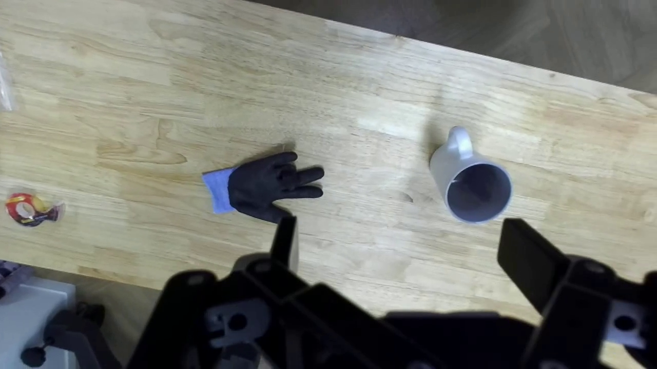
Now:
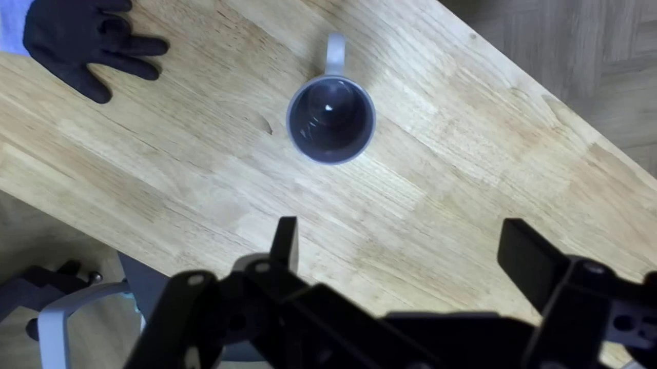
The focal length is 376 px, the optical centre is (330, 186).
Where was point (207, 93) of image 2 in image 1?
[358, 190]
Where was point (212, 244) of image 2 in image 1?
[389, 295]
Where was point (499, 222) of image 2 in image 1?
[624, 203]
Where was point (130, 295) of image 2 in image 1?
hidden
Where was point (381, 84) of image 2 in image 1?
[487, 136]
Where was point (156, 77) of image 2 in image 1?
[321, 193]
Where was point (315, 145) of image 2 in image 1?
[464, 207]
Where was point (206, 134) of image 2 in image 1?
[364, 218]
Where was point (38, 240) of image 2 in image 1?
hidden
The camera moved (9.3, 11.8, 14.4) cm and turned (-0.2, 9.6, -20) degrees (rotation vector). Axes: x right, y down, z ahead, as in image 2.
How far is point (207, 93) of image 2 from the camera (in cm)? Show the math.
Match in image 1: (358, 190)
Lens distortion: small
Without the rotation = (358, 190) rotated by (0.2, -9.6, 20) degrees = (293, 187)
Parallax in y = 187 - 93 = 94 px
Pixels from centre = 187 - 186 = 1 px
Depth = (focal length * move down - pixels from centre * move ahead) / parallax = (376 * 11.8 - 1 * 14.4) / 94 = (4436.8 - 14.4) / 94 = 4422.4 / 94 = 47.0 cm
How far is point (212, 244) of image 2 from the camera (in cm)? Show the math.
Match in image 1: (389, 295)
Lens distortion: small
Without the rotation = (389, 295) rotated by (0.2, -9.6, 20) degrees = (286, 296)
Parallax in x = 286 - 212 = 74 px
Pixels from centre = 286 - 330 = -44 px
Depth = (focal length * move right - pixels from centre * move ahead) / parallax = (376 * 9.3 - (-44) * 14.4) / 74 = (3496.8 - (-633.6)) / 74 = 4130.4 / 74 = 55.8 cm
